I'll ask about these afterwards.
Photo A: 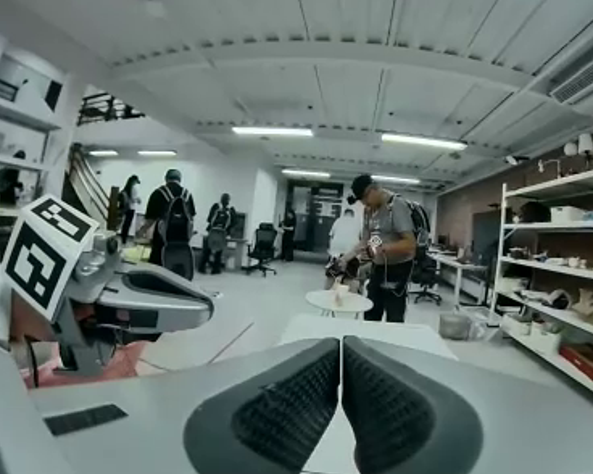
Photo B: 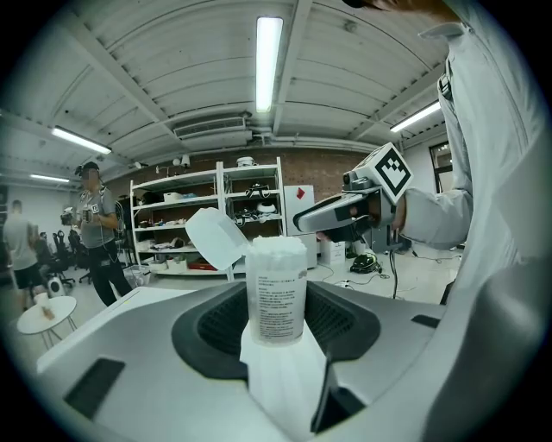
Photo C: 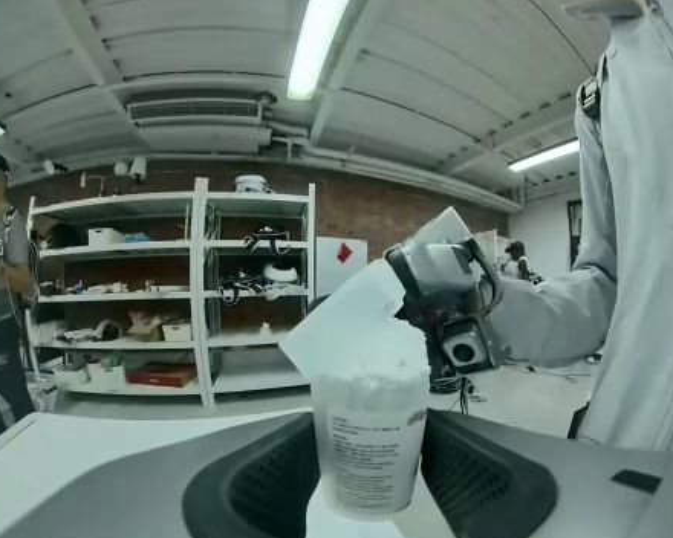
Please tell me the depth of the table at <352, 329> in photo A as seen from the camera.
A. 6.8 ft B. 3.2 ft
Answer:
B
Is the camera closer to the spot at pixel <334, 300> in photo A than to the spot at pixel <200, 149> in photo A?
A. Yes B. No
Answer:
A
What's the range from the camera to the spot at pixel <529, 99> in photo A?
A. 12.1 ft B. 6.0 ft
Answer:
B
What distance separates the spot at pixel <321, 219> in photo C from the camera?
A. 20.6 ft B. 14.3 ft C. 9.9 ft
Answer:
C
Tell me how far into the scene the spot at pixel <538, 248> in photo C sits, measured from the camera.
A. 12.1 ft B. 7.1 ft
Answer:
A
